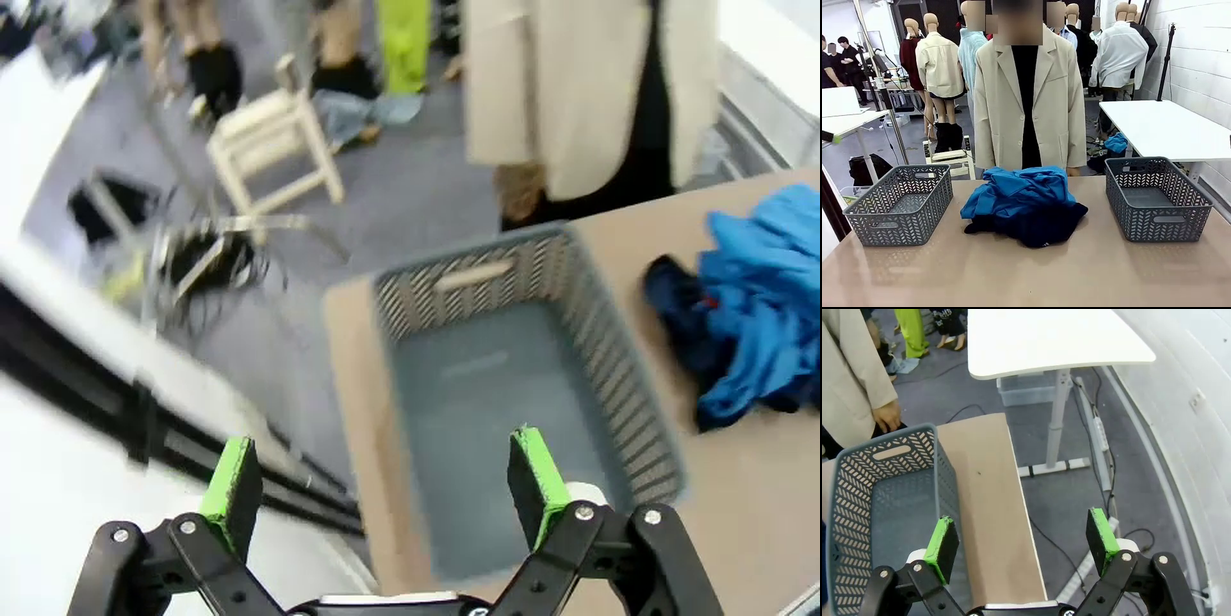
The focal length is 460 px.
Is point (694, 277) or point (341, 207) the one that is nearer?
point (694, 277)

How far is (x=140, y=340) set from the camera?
47.23 inches

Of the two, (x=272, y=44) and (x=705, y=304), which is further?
(x=272, y=44)

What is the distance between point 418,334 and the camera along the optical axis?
1.835 ft

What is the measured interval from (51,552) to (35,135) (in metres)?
1.516

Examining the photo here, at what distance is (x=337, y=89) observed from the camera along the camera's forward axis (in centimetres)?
185.4

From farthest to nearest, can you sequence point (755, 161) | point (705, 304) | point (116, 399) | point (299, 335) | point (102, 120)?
point (102, 120) > point (755, 161) > point (299, 335) > point (705, 304) > point (116, 399)

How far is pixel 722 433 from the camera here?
44.0 cm

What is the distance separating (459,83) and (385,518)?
2402mm

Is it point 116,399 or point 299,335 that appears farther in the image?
point 299,335

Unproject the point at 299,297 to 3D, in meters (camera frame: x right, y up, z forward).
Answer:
(-0.412, 0.051, 1.735)

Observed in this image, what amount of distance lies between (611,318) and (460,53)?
2.367 m

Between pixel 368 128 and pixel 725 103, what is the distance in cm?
203.4

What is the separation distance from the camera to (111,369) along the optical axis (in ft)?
0.882

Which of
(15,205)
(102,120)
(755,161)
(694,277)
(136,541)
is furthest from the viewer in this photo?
(102,120)

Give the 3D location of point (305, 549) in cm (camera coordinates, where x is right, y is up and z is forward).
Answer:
(-25.6, -58.8, 103.0)

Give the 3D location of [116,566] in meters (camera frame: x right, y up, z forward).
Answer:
(-0.058, -0.051, 0.070)

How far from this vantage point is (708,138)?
1.742 m

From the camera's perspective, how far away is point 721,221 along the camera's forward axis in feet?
1.390

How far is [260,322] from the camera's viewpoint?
1712mm

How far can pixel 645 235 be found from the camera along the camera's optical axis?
1.954 feet

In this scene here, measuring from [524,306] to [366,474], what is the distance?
27.0 cm

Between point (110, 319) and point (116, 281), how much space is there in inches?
31.82
